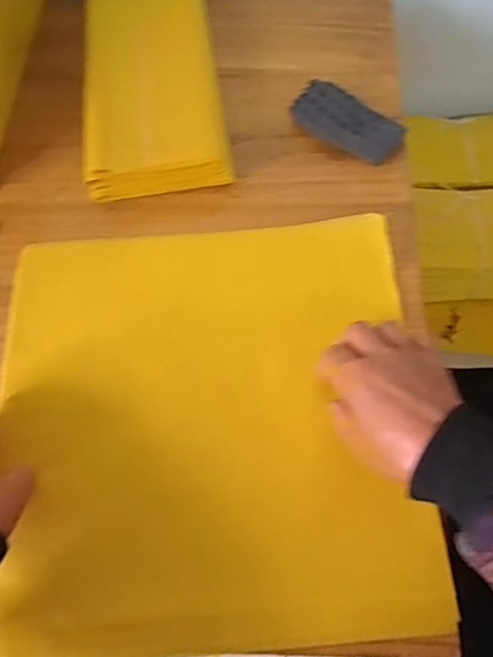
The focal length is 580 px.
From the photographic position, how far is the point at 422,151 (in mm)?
805

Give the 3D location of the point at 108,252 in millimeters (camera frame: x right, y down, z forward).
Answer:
(-119, -67, 504)

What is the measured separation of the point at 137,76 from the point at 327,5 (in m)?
0.259

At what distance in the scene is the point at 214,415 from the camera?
438 millimetres

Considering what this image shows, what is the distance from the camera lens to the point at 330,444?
424 millimetres

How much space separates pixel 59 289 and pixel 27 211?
107 millimetres

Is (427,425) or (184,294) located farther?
(184,294)

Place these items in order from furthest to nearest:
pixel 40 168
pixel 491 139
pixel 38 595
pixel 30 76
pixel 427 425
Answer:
1. pixel 491 139
2. pixel 30 76
3. pixel 40 168
4. pixel 38 595
5. pixel 427 425

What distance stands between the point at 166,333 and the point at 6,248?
0.596ft

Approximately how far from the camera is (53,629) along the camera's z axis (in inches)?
15.25

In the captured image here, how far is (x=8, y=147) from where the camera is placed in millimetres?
567

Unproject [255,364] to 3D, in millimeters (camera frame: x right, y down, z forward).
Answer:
(8, 28, 454)

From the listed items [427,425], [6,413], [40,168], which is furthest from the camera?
[40,168]

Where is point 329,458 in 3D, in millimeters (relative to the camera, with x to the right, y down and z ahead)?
(60, 94, 419)

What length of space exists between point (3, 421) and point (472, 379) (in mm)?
392

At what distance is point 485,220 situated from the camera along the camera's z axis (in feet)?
2.331

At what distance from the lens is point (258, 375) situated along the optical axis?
450 millimetres

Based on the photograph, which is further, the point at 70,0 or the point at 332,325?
the point at 70,0

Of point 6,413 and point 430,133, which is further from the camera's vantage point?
point 430,133

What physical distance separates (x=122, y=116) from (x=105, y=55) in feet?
0.266

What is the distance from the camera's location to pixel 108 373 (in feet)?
1.481

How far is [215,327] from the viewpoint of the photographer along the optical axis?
0.464m

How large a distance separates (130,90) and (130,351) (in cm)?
24.9
